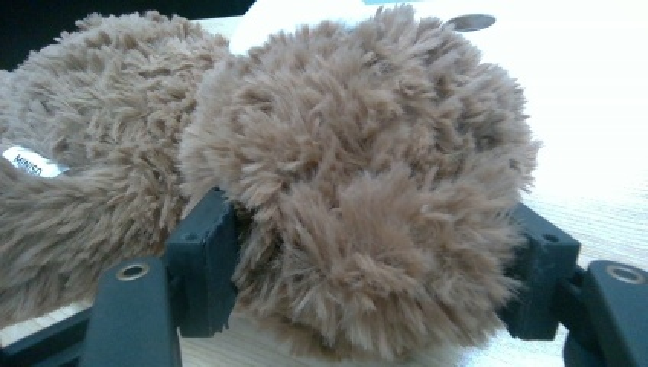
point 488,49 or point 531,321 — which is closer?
point 531,321

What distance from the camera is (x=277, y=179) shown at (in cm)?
6.9

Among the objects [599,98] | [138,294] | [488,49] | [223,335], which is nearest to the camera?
[138,294]

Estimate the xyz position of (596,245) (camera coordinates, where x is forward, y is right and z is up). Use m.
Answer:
(0.146, 0.121, -0.028)

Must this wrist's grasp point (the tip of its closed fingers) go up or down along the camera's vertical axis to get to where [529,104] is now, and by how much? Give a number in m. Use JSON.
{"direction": "up", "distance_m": 0.061}

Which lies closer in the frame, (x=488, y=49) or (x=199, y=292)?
(x=199, y=292)

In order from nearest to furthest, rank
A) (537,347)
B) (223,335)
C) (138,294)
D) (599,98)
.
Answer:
1. (138,294)
2. (537,347)
3. (223,335)
4. (599,98)

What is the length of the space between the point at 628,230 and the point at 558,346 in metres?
0.075

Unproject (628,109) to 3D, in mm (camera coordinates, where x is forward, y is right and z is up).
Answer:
(204, 189, 46)

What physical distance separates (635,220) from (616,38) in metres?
0.197

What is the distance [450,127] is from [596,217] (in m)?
0.138

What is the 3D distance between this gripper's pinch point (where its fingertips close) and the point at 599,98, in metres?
0.212

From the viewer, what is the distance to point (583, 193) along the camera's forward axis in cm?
16.7

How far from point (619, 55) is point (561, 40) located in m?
0.047

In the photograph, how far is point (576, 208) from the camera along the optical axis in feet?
0.529

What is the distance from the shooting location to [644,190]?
0.160 m

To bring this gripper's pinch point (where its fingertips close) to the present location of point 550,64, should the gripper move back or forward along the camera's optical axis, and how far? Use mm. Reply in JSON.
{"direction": "forward", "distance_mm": 146}

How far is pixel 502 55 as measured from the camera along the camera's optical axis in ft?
0.936

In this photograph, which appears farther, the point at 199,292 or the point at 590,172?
the point at 590,172

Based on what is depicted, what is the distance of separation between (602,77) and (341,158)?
0.263m

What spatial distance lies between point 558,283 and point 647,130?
0.194 m

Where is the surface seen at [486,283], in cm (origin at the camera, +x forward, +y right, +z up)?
(6.3, 3.1, -1.9)

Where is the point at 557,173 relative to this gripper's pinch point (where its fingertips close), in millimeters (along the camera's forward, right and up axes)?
(67, 118, 12)

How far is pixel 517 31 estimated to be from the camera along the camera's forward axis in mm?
312

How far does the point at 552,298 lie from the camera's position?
0.216ft

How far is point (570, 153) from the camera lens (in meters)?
0.188

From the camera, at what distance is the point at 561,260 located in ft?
0.207
